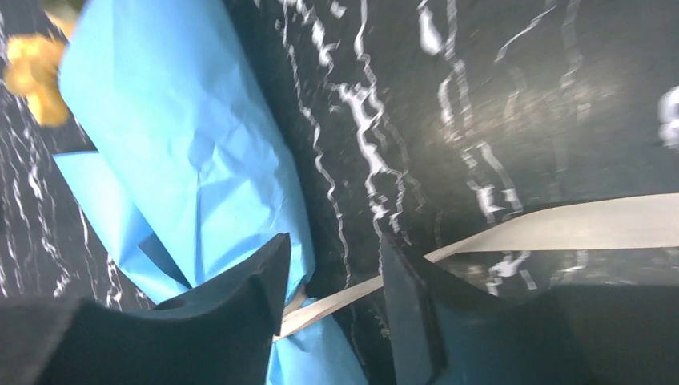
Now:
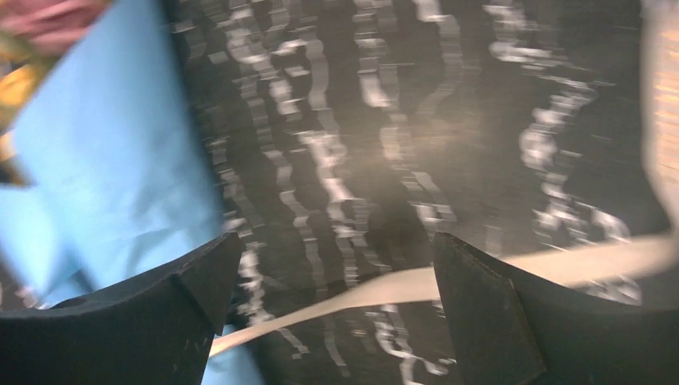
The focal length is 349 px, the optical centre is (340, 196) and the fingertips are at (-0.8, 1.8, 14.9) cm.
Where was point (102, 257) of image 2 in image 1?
[167, 214]
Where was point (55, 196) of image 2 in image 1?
[109, 149]
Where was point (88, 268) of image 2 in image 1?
[156, 228]
